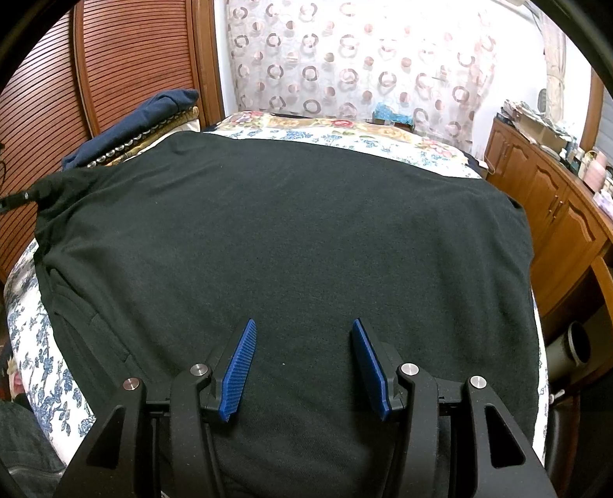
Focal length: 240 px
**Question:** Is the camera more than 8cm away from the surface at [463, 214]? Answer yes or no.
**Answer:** Yes.

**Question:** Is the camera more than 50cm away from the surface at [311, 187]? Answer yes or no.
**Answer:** No.

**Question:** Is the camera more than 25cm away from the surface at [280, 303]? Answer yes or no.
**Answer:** No.

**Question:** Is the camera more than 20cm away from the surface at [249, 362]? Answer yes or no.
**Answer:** No.

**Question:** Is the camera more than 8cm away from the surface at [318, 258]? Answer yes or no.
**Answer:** Yes.

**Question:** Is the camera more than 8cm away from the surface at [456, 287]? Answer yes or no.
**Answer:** Yes.

